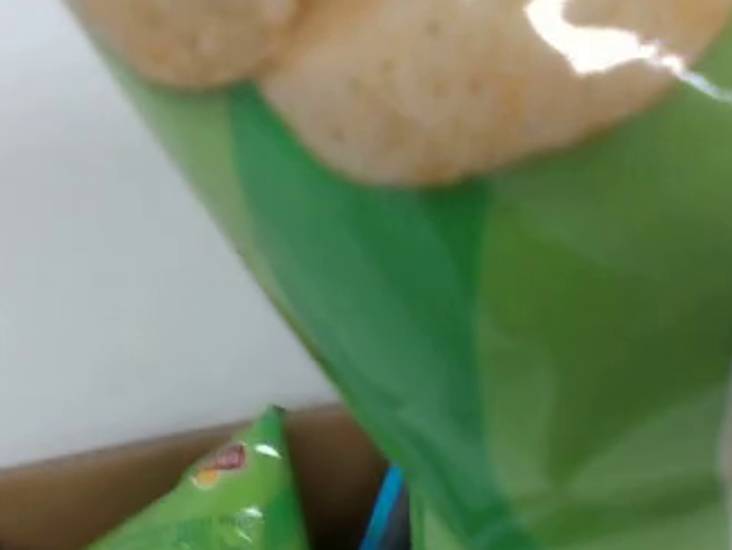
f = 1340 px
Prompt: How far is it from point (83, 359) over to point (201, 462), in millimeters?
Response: Looks like 66 millimeters.

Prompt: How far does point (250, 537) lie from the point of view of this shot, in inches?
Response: About 14.8 inches.

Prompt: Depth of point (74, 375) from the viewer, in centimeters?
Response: Looks like 45.9 centimeters.

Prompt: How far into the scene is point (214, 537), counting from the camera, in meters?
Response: 0.376 meters from the camera.

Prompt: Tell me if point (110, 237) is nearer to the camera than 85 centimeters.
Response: yes

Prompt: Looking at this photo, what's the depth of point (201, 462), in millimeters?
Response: It's roughly 418 millimeters from the lens.

